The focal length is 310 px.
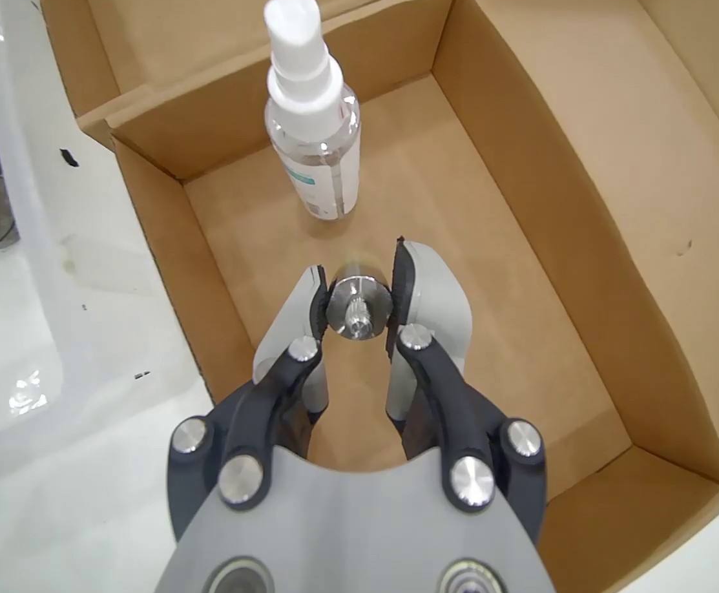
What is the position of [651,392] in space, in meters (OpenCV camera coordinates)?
(0.174, 0.059, 0.173)

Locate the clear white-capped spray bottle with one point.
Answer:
(313,121)

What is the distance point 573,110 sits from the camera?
15.0 cm

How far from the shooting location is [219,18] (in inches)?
8.43

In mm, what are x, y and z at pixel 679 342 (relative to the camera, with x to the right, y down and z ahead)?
(163, 25, 143)

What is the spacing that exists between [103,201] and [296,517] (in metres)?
0.260

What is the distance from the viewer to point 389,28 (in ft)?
0.524

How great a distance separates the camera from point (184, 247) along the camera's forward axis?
17.6cm

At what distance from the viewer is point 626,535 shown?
0.157m

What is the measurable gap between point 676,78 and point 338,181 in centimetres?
28.1

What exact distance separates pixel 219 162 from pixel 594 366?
300mm

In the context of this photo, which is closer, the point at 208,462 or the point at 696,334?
the point at 208,462

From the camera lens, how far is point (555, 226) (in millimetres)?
182

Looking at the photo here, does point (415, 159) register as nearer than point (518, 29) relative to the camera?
No

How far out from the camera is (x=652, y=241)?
15.0 centimetres

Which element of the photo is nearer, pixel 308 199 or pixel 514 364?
pixel 308 199

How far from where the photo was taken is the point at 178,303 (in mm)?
147

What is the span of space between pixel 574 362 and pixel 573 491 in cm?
8.5
